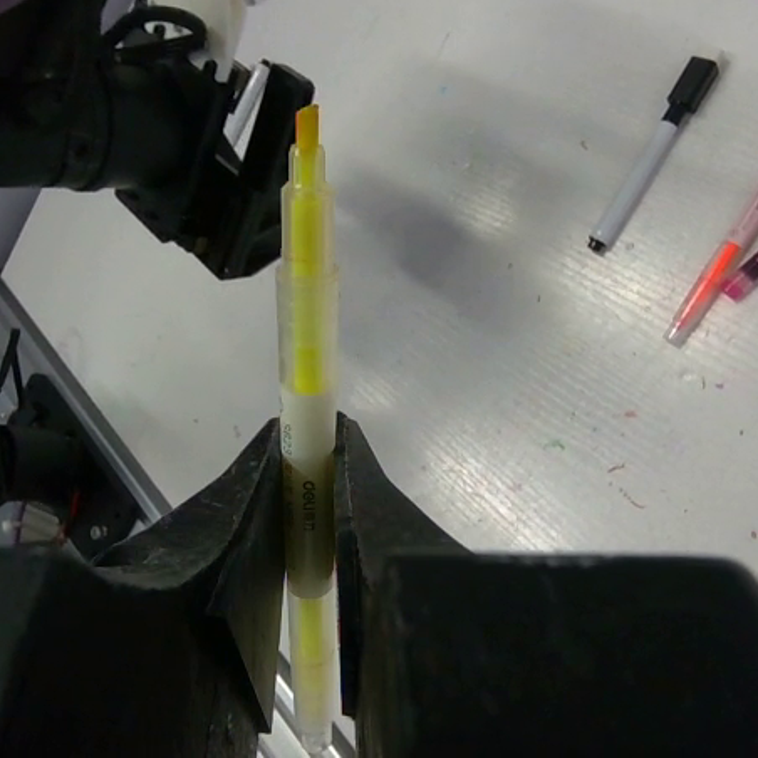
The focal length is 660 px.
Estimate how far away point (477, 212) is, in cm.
39.1
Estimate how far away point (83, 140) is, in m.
0.255
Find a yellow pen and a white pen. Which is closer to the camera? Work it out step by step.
Yellow pen: at (309, 267), depth ≈ 10.3 cm
White pen: at (700, 74), depth ≈ 32.1 cm
Depths: 10.3 < 32.1
Answer: yellow pen
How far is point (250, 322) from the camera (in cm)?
48.4
